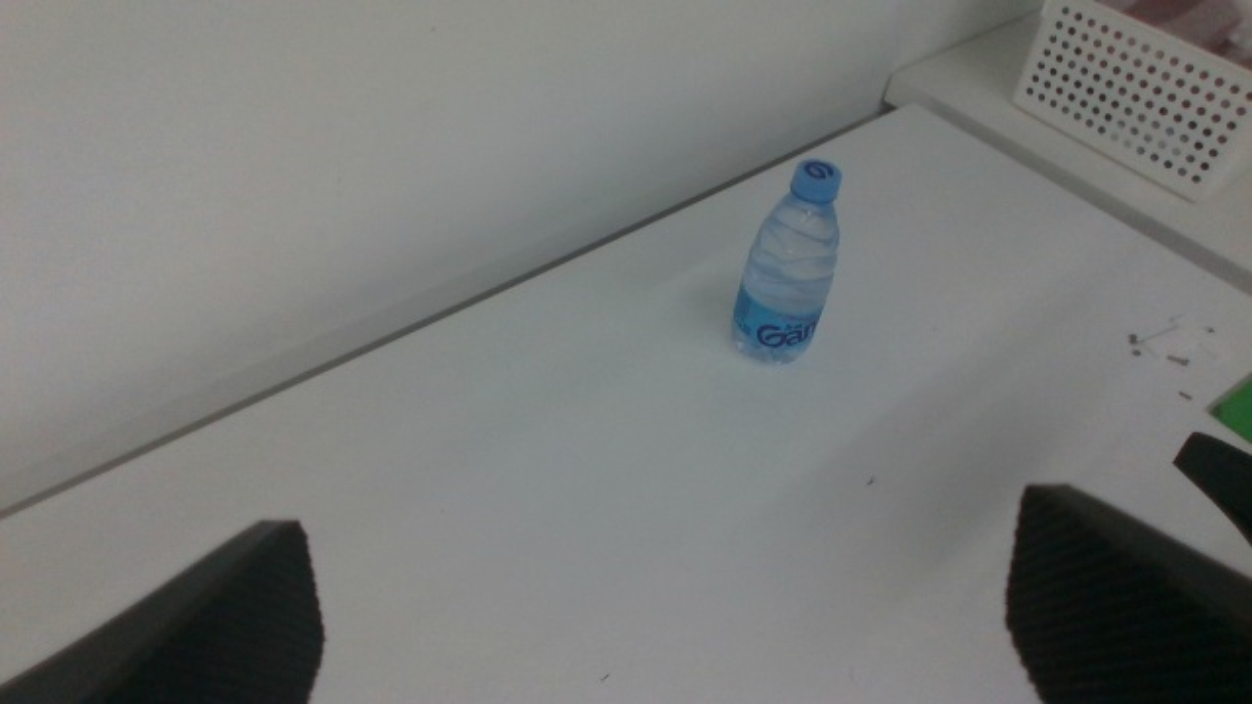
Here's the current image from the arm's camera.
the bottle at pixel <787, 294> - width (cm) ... 6.1
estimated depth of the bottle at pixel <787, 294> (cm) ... 63.3
